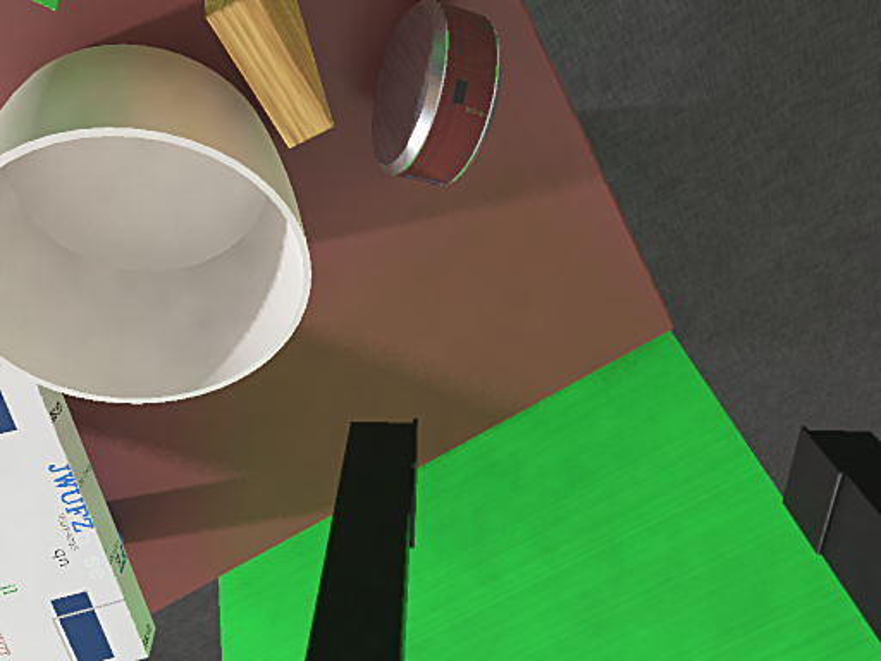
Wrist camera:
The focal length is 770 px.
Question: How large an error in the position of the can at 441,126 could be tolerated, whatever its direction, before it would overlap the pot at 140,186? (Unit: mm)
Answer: 46

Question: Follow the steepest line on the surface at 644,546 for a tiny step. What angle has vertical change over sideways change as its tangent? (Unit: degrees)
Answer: 90

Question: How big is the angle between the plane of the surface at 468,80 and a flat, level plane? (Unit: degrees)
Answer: 36

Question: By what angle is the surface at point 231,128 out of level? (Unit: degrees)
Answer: 87

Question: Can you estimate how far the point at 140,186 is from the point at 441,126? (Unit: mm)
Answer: 180

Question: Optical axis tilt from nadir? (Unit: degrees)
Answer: 45

